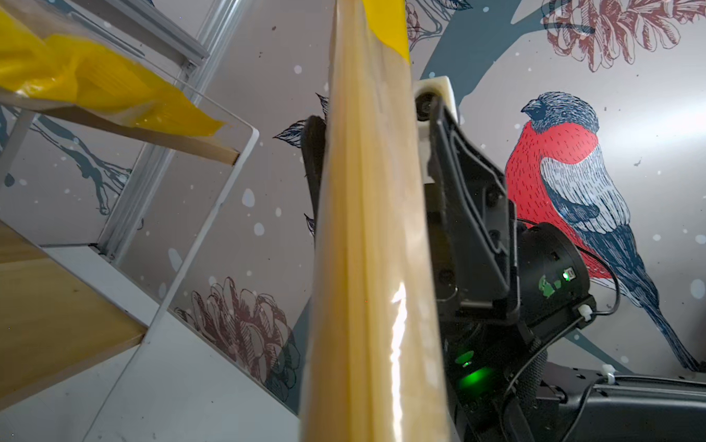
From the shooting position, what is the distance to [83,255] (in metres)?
0.67

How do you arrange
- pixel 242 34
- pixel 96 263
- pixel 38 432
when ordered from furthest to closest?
pixel 242 34 → pixel 96 263 → pixel 38 432

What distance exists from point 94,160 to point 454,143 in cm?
74.0

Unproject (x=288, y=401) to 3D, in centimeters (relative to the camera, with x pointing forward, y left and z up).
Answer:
(68.2, 12.2, -32.1)

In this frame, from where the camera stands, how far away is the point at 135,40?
61.9 cm

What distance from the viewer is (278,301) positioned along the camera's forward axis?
68.5 centimetres

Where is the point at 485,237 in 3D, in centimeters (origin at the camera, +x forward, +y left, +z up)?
(14.0, -5.4, -0.6)

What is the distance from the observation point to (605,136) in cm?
54.2

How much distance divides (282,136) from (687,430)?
0.65 meters

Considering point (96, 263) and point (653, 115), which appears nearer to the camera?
point (653, 115)

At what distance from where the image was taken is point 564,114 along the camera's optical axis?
55.5 cm

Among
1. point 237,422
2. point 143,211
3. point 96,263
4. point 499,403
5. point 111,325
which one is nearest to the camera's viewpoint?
point 499,403

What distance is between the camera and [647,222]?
1.738ft

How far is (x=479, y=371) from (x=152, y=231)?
73.3 cm

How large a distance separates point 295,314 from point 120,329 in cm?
38.4

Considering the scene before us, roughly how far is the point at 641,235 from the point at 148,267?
0.92m

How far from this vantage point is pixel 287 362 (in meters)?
0.68

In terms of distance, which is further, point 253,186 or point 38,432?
point 253,186

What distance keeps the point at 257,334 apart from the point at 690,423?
0.63 metres

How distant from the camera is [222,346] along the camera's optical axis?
28.24 inches

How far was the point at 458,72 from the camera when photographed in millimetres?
595

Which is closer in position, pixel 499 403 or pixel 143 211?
pixel 499 403

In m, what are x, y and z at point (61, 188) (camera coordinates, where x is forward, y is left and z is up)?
(0.641, 0.509, 0.054)
